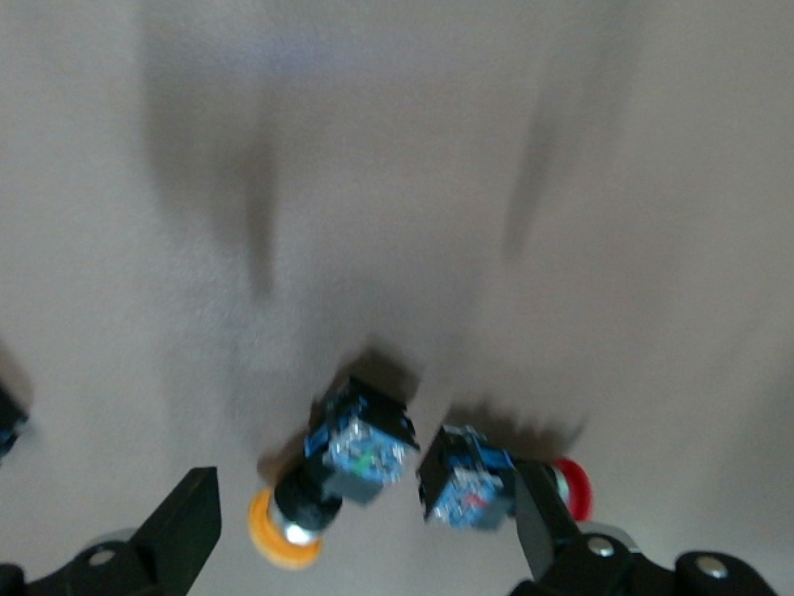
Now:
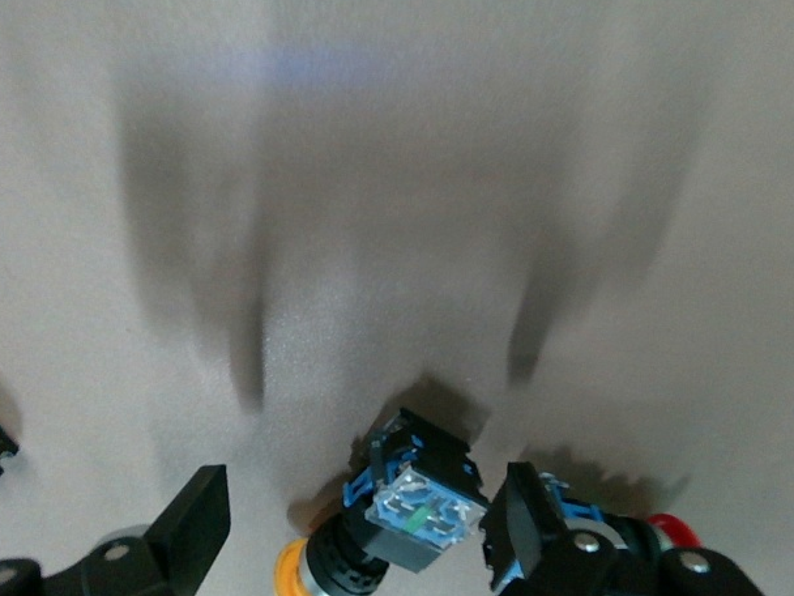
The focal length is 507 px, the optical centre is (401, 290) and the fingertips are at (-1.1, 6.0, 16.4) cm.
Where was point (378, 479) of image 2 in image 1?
[332, 433]
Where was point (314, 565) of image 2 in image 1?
[281, 503]
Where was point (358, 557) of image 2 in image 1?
[317, 495]
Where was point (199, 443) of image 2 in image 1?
[185, 409]
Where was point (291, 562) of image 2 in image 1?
[262, 507]
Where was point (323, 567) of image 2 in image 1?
[289, 504]
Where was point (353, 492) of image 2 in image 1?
[312, 444]
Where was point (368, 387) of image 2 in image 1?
[324, 360]
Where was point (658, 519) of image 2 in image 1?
[559, 463]
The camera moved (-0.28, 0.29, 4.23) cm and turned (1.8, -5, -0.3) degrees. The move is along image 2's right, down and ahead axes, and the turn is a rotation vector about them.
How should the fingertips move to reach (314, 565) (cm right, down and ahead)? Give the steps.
In image 1: (281, 503)
Lens distortion: small
Without the rotation = (281, 503) rotated by (-1.8, 5, 0.3) degrees = (324, 518)
Shift in y = 518 - 565 = -47 px
Pixels from centre = 518 - 290 = 228 px
Depth = (focal length * move down - pixels from centre * move ahead) / shift = (507 * 0.29 - 228 * 4.23) / (-47) = (147.03 - 964.44) / (-47) = -817.41 / (-47) = 17.4 cm
Right of the camera = (x - centre x) * depth / focal length = (314 - 401) * 17.4 / 507 = -3.0 cm
Down from the camera = (y - centre y) * depth / focal length = (565 - 290) * 17.4 / 507 = 9.4 cm
Offset = (right, down, depth) - fingertips = (-3.0, 9.4, 17.4) - (-1.1, 6.0, 16.4) = (-1.9, 3.4, 1.0) cm
Would the fingertips close on that exact spot? no
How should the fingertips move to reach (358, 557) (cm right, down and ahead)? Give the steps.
In image 1: (317, 495)
Lens distortion: small
Without the rotation = (317, 495) rotated by (-1.8, 5, 0.3) degrees = (360, 511)
Shift in y = 511 - 557 = -46 px
Pixels from centre = 511 - 290 = 221 px
Depth = (focal length * move down - pixels from centre * move ahead) / shift = (507 * 0.29 - 221 * 4.23) / (-46) = (147.03 - 934.83) / (-46) = -787.8 / (-46) = 17.1 cm
Right of the camera = (x - centre x) * depth / focal length = (358 - 401) * 17.1 / 507 = -1.5 cm
Down from the camera = (y - centre y) * depth / focal length = (557 - 290) * 17.1 / 507 = 9.0 cm
Offset = (right, down, depth) - fingertips = (-1.5, 9.0, 17.1) - (-1.1, 6.0, 16.4) = (-0.4, 3.0, 0.7) cm
Would the fingertips close on that exact spot? no
